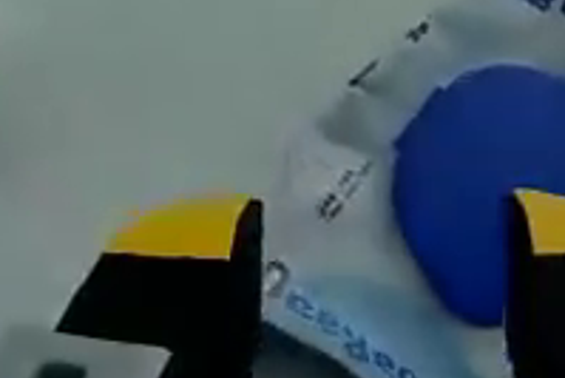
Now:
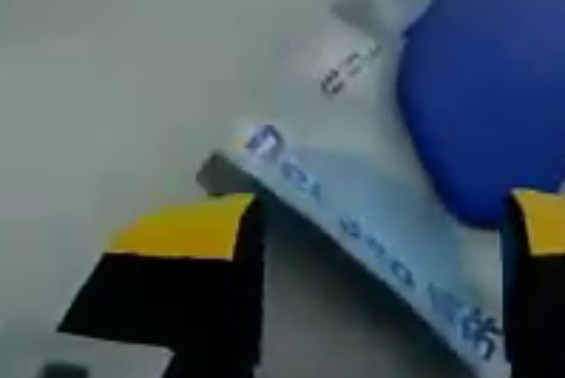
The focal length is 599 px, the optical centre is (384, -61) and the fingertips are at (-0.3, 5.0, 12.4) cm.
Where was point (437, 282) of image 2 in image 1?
out of view
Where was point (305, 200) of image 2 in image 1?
[311, 328]
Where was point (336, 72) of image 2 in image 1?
[333, 195]
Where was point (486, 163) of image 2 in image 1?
[484, 260]
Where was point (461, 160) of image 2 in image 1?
[460, 263]
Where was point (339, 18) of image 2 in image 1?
[329, 139]
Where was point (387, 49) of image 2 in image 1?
[379, 163]
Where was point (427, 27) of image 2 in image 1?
[417, 133]
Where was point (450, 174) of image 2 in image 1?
[450, 278]
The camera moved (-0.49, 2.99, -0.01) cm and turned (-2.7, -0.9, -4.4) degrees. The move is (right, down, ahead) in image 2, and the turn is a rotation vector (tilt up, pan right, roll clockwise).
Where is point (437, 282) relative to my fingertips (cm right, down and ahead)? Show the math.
Match in image 1: out of view, so can't triangulate
Depth by eye ~ 13.9 cm
Right of the camera ~ 1.4 cm
Down from the camera ~ 9.0 cm
From the fingertips = (right, down, depth) - fingertips = (1.4, 9.0, 13.9) - (-0.3, 5.0, 12.4) = (1.7, 4.0, 1.5) cm
Between the fingers? no
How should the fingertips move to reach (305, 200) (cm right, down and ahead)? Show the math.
Match in image 1: (311, 328)
Lens distortion: too large to triangulate
Depth by eye ~ 13.6 cm
Right of the camera ~ -1.9 cm
Down from the camera ~ 6.4 cm
From the fingertips = (right, down, depth) - fingertips = (-1.9, 6.4, 13.6) - (-0.3, 5.0, 12.4) = (-1.6, 1.4, 1.2) cm
Between the fingers? maybe
